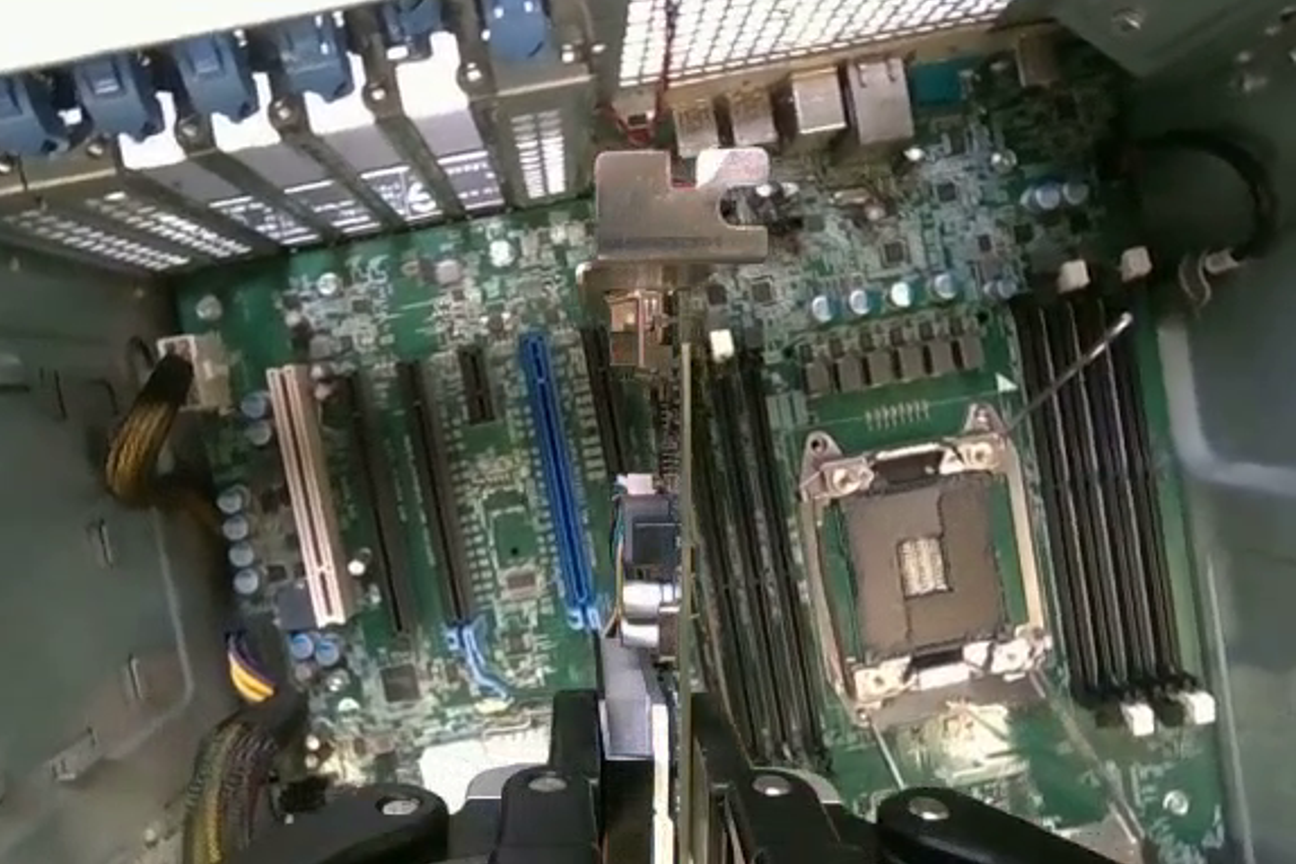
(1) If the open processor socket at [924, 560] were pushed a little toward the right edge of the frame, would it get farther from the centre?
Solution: yes
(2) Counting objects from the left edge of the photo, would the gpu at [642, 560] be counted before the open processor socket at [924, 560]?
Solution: yes
